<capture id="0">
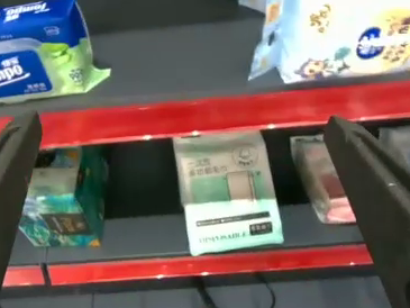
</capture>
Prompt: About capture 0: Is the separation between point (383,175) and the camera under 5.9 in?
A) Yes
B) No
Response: A) Yes

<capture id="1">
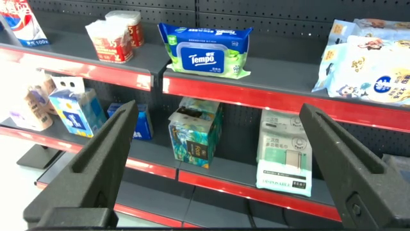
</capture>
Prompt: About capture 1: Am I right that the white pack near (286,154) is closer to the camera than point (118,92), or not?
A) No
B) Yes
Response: B) Yes

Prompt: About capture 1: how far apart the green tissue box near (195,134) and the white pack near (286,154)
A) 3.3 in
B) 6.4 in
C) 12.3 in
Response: C) 12.3 in

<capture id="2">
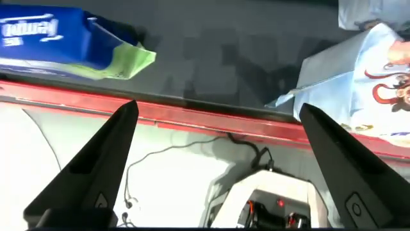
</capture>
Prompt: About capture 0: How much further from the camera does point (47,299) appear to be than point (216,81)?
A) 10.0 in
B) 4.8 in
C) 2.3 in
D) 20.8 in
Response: D) 20.8 in

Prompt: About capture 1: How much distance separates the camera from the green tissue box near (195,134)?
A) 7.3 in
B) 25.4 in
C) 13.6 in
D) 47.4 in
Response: B) 25.4 in

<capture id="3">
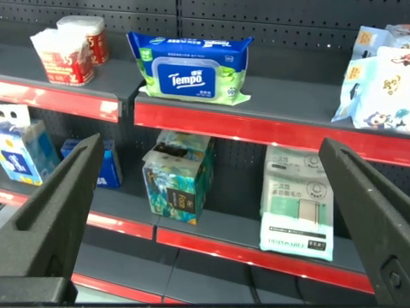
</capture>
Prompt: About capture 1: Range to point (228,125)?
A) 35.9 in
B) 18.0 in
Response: A) 35.9 in

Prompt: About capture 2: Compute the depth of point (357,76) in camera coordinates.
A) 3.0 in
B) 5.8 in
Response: B) 5.8 in

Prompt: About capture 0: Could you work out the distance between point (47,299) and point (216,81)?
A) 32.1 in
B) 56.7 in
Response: A) 32.1 in

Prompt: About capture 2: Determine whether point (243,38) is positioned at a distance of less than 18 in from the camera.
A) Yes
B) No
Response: A) Yes

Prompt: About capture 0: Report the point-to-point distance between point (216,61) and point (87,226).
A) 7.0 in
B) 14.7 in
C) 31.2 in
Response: B) 14.7 in

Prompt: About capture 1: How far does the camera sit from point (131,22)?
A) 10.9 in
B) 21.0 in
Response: B) 21.0 in

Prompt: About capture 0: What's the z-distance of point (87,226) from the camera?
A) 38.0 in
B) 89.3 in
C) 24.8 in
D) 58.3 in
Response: C) 24.8 in

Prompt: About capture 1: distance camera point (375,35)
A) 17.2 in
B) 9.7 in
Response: A) 17.2 in

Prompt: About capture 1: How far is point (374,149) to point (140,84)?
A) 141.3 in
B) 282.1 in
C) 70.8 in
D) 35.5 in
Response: D) 35.5 in

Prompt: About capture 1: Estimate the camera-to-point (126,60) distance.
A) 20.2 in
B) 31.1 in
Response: A) 20.2 in

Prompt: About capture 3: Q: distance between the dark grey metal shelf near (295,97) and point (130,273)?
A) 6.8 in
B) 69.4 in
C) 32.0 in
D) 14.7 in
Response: C) 32.0 in

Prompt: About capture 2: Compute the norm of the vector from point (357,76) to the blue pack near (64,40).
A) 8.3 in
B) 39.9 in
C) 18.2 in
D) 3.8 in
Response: A) 8.3 in

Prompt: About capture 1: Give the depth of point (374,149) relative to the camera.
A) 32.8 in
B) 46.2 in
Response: A) 32.8 in

